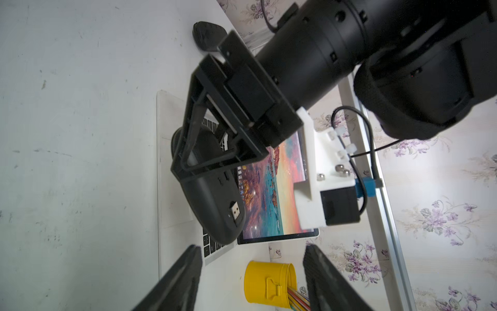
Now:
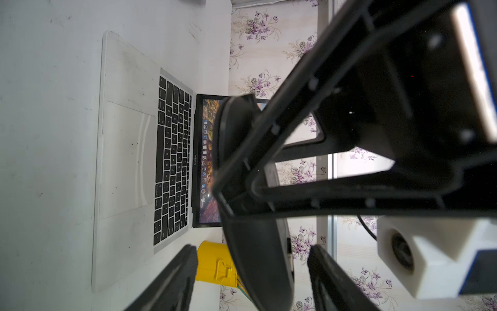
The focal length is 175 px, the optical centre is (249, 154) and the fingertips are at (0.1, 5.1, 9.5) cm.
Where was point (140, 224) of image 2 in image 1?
[192, 236]
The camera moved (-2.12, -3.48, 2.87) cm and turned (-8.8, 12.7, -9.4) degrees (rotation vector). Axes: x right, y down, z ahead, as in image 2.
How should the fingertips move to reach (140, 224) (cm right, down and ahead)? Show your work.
In image 1: (192, 236)
Lens distortion: small
Corrected for the turn = (192, 236) rotated by (8.8, -12.7, 9.4) degrees = (138, 198)
Shift in y = 198 - 224 = -26 px
Pixels from centre = 198 - 154 = 44 px
Depth = (focal length × move down - pixels from centre × move ahead) / shift = (175 × (-3.48) - 44 × 2.87) / (-26) = (-609 - 126.28) / (-26) = -735.28 / (-26) = 28.3 cm
Right of the camera ≈ -17.8 cm
Down from the camera ≈ 10.6 cm
From the fingertips = (right, down, depth) - fingertips = (-17.8, 10.6, 28.3) - (0.1, 5.1, 9.5) = (-17.9, 5.5, 18.8) cm
Would the fingertips close on that exact spot? no
